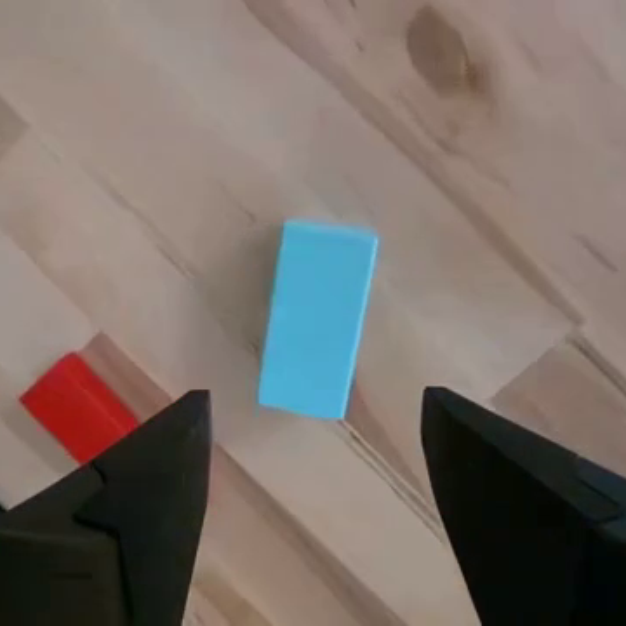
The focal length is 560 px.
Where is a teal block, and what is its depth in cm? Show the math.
Position in the image: (315, 320)
Edges: (299, 413), (333, 223)
Apparent size = √((333 - 299)² + (413 - 223)²) = 193 px
Physical size ≈ 6.3 cm
Depth = focal length × physical size / apparent size = 560 × 6.3 / 193 = 18.3 cm
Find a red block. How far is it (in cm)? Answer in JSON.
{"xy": [79, 404], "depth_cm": 21.4}
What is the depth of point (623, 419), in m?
0.204
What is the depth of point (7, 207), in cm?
21.6
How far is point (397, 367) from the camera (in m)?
0.211
